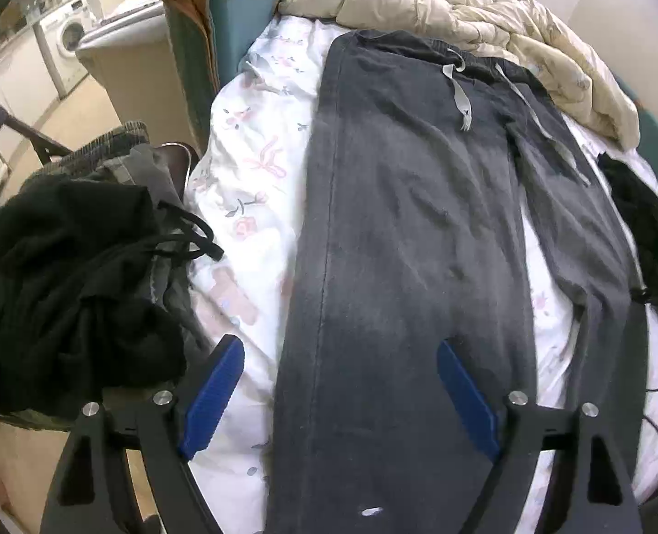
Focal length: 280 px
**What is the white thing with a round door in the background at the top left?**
A front-loading washing machine

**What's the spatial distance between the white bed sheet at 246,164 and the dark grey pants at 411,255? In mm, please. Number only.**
179

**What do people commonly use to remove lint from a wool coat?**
A lint roller

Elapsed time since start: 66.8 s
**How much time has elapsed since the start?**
66.8 s

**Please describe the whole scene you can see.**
A pair of dark grey drawstring pants lies on a white floral sheet, with your two blue-padded gripper fingers reaching in from the bottom. A cream padded cover is bunched up at the top, and a pile of dark clothes sits to the left. A washing machine stands in the background.

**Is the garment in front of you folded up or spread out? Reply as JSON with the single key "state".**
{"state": "spread out"}

